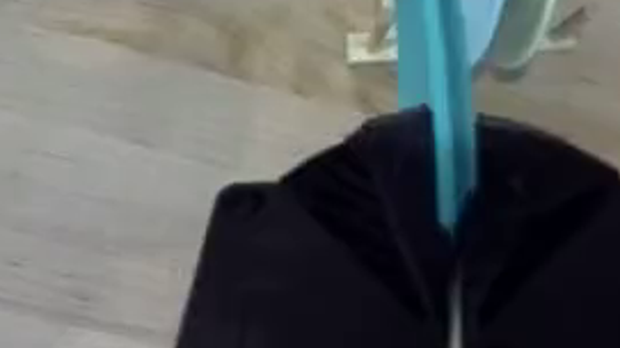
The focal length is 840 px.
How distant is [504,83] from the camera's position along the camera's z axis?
45.2 cm

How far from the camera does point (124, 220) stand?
0.439 m

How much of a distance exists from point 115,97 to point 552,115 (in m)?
0.231

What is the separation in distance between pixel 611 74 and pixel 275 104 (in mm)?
189

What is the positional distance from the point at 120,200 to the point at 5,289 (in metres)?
0.065

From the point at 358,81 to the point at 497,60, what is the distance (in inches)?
3.29

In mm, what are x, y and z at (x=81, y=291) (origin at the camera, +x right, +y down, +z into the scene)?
(-108, 55, 436)

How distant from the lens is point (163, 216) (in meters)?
0.440

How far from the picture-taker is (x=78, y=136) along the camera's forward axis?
44.1 centimetres

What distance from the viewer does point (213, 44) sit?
1.467 ft

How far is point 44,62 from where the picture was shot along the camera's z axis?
1.454 feet

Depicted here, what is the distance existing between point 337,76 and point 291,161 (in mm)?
51

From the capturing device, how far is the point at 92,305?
0.436 m

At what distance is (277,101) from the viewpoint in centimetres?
44.6

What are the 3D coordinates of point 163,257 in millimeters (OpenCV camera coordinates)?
(-70, 40, 438)

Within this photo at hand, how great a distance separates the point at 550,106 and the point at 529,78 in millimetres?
19

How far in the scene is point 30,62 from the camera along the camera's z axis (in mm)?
443

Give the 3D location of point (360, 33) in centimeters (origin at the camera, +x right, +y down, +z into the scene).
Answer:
(2.7, -7.5, 44.4)
